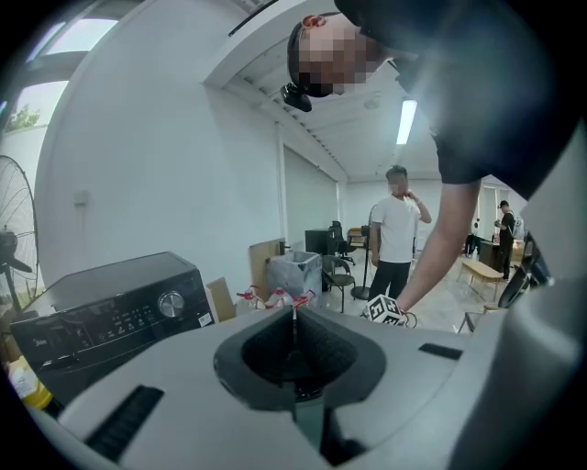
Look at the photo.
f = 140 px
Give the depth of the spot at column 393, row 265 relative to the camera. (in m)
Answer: 1.246 metres
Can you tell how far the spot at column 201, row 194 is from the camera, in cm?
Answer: 103.1 centimetres
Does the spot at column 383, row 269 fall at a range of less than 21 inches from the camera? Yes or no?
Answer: no
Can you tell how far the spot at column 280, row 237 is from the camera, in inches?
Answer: 78.0 inches
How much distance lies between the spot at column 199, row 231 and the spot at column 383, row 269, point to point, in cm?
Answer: 182.5 centimetres
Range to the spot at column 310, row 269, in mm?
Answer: 1536 millimetres
